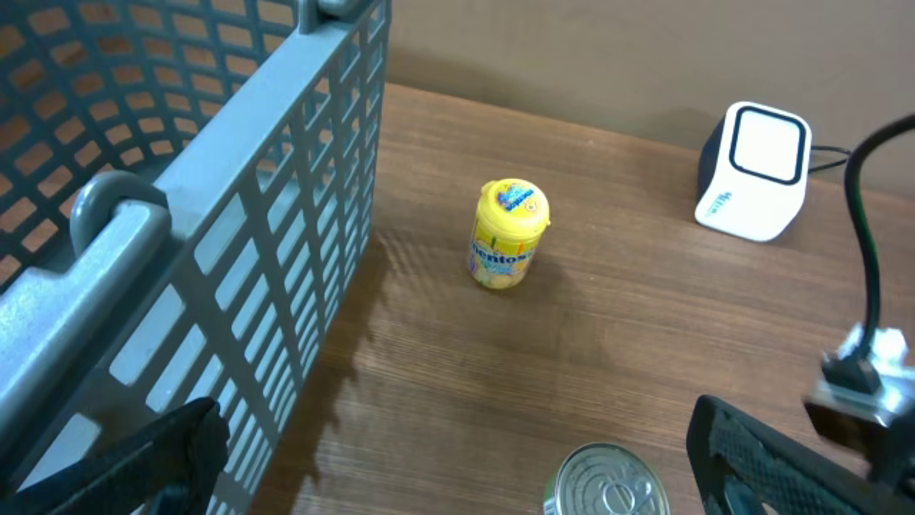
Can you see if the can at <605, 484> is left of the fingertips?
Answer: No
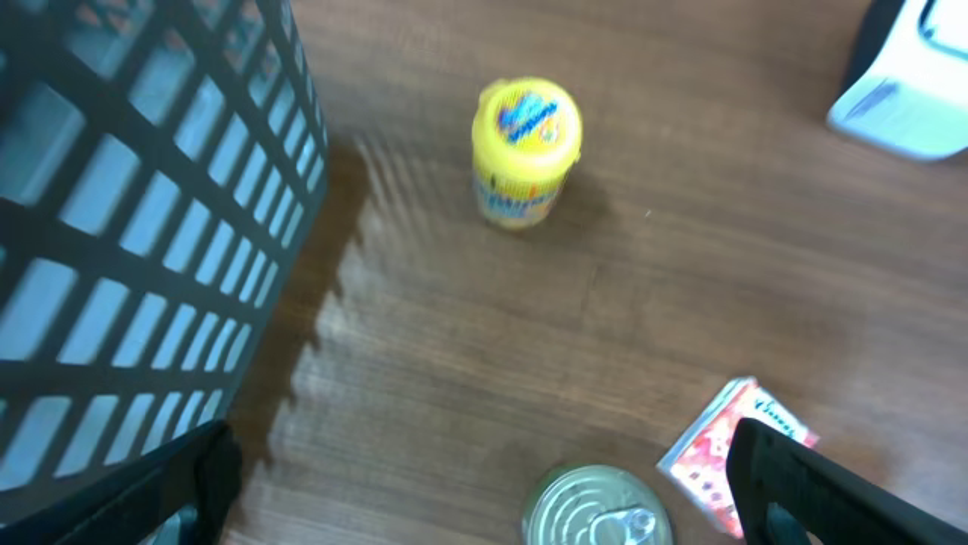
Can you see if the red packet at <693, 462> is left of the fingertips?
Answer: No
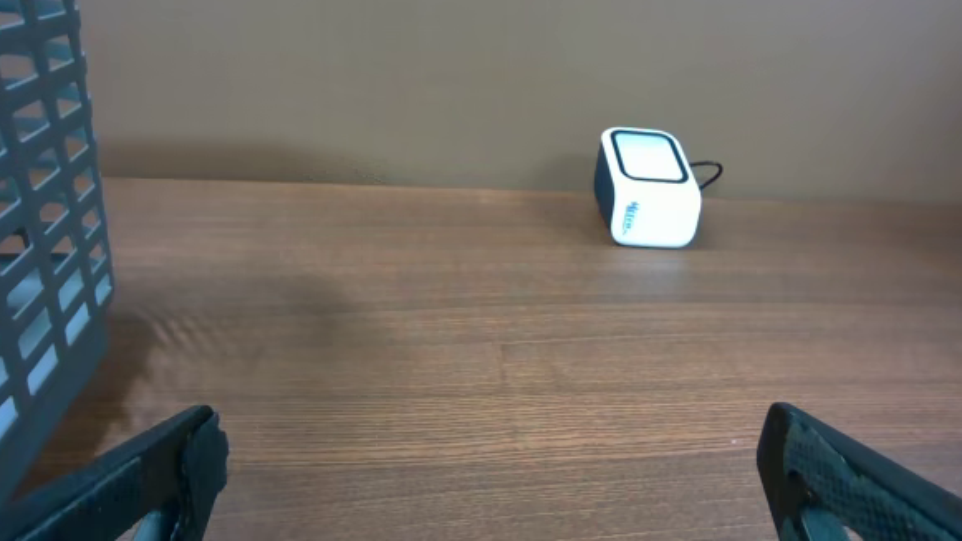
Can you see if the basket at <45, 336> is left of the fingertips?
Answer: Yes
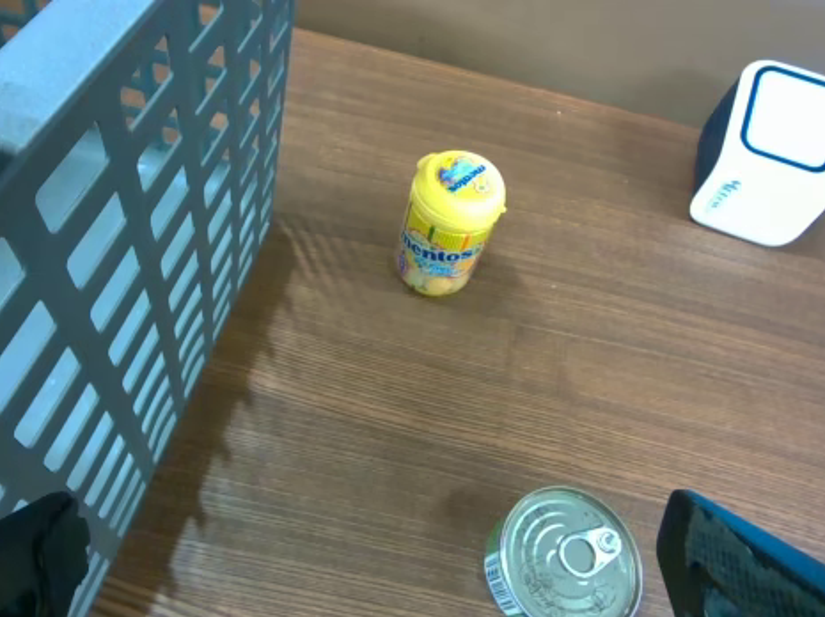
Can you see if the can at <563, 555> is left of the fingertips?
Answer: No
